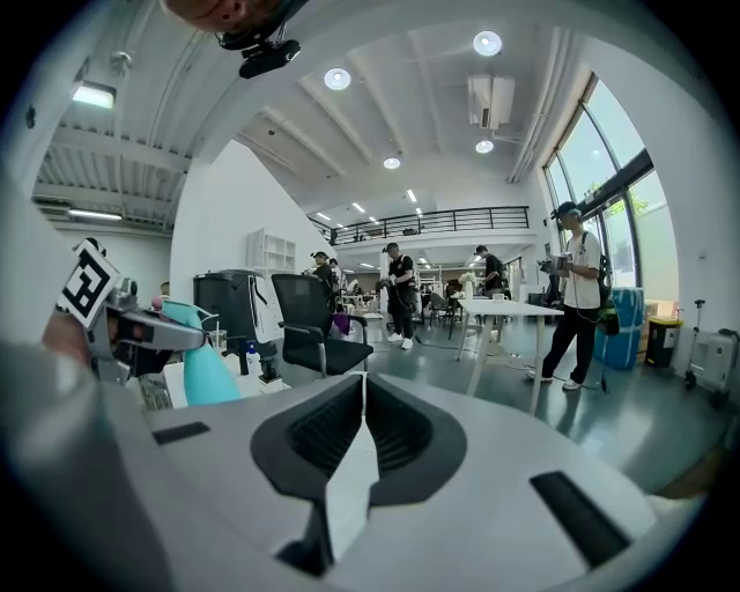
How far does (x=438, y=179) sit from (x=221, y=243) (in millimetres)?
6534

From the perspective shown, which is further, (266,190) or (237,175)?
(266,190)

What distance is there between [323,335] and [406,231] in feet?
20.424

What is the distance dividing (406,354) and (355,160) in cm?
702.6

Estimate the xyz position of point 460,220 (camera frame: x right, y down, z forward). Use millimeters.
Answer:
(3028, -2400, 5206)

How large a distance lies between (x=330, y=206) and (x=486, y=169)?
6198 millimetres

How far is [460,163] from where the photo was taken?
4.811 meters

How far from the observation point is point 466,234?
16.154 feet

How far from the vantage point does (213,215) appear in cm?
199.9

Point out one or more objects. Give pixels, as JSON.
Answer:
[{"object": "teal bottle", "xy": [208, 368]}]

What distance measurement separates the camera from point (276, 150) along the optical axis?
497.2 cm

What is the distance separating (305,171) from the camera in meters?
6.123

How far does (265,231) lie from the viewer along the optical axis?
2.657 metres

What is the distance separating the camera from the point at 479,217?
4914mm

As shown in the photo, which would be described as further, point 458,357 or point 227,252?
point 227,252

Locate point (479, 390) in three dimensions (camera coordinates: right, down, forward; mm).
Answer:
(931, 837, 1232)

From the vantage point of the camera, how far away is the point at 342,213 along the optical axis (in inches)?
296.12
